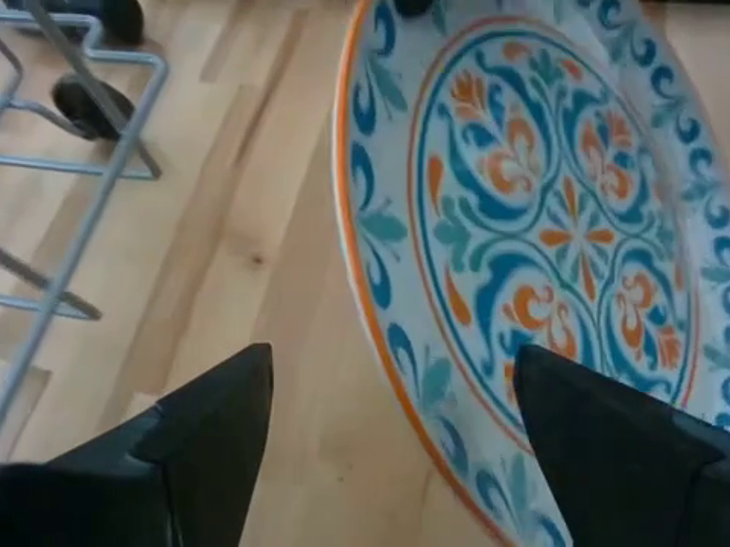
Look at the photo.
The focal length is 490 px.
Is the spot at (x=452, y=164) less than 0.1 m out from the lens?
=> No
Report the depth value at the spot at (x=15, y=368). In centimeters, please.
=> 22.5 cm.
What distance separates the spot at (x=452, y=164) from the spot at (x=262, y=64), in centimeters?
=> Estimated: 20.8 cm.
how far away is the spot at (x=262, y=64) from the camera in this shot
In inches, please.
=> Somewhere near 11.8 in.
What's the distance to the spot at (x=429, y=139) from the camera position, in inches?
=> Maybe 5.2 in.
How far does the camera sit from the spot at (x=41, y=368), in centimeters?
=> Close to 22.6 cm.
